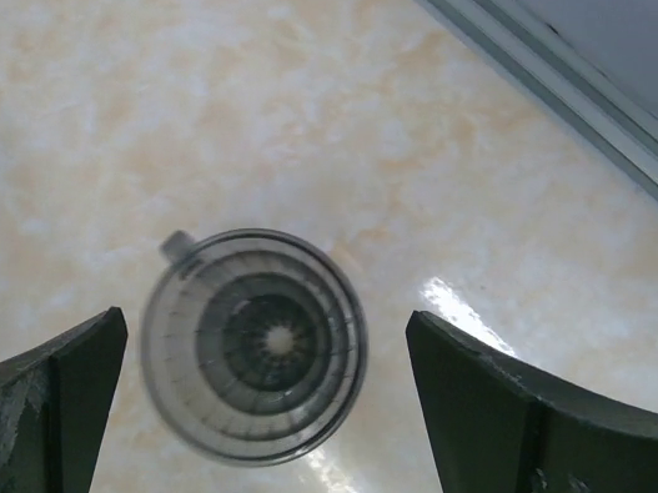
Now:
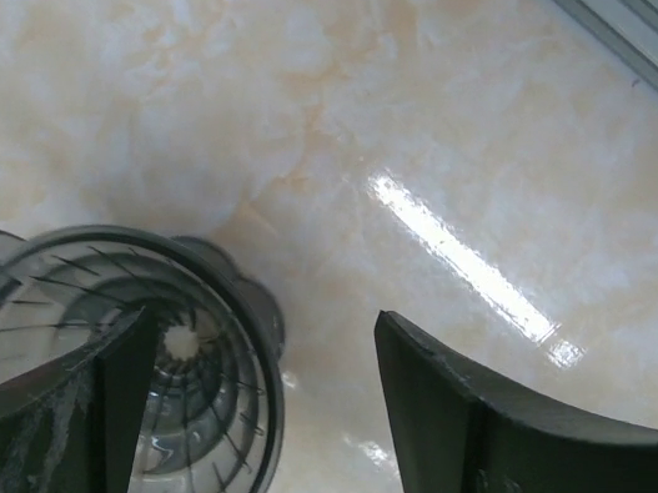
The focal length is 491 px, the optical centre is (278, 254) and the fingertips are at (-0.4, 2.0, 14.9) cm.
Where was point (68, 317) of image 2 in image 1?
[218, 296]
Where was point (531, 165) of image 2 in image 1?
[553, 237]
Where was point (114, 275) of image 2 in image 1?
[258, 269]
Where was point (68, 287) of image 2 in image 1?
[227, 273]
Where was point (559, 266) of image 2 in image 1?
[573, 315]
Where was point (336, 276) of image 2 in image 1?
[400, 305]
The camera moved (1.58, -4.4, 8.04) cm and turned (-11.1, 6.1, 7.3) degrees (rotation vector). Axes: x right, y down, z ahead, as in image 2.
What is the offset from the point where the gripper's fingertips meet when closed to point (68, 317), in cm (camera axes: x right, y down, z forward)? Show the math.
In image 1: (218, 296)
Lens distortion: small
Corrected for the turn = (218, 296) rotated by (11.1, -6.1, -7.3) degrees = (164, 211)
Disparity in y = 211 - 317 = -106 px
Pixels from centre = 211 - 254 = -43 px
Depth = (focal length * move down - pixels from centre * move ahead) / disparity = (491 * (-4.4) - (-43) * 8.04) / (-106) = (-2160.4 - (-345.72)) / (-106) = -1814.68 / (-106) = 17.1 cm
Right of the camera = (x - centre x) * depth / focal length = (68 - 278) * 17.1 / 491 = -7.3 cm
Down from the camera = (y - centre y) * depth / focal length = (317 - 254) * 17.1 / 491 = 2.2 cm
From the fingertips = (right, down, depth) - fingertips = (-7.3, 2.2, 17.1) - (-0.4, 2.0, 14.9) = (-6.9, 0.2, 2.2) cm
Would the fingertips close on that exact spot? no
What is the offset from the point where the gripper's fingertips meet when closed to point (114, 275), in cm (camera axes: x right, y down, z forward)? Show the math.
In image 1: (258, 269)
Lens distortion: small
Corrected for the turn = (258, 269) rotated by (11.1, -6.1, -7.3) degrees = (201, 179)
Disparity in y = 179 - 275 = -96 px
Pixels from centre = 179 - 254 = -75 px
Depth = (focal length * move down - pixels from centre * move ahead) / disparity = (491 * (-4.4) - (-75) * 8.04) / (-96) = (-2160.4 - (-603)) / (-96) = -1557.4 / (-96) = 16.2 cm
Right of the camera = (x - centre x) * depth / focal length = (114 - 278) * 16.2 / 491 = -5.4 cm
Down from the camera = (y - centre y) * depth / focal length = (275 - 254) * 16.2 / 491 = 0.7 cm
From the fingertips = (right, down, depth) - fingertips = (-5.4, 0.7, 16.2) - (-0.4, 2.0, 14.9) = (-5.0, -1.3, 1.3) cm
Would the fingertips close on that exact spot? no
